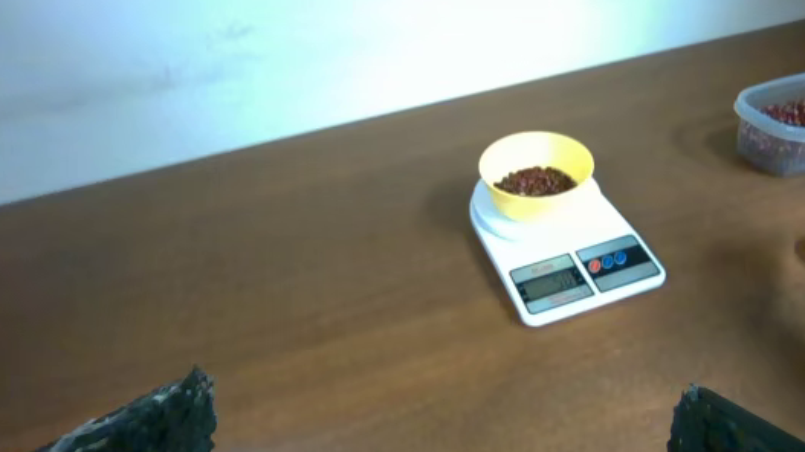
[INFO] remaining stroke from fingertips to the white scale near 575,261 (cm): 36.9
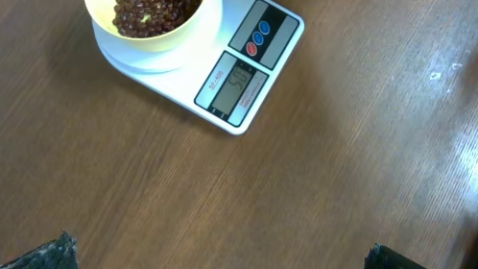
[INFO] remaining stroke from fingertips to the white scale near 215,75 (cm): 26.1
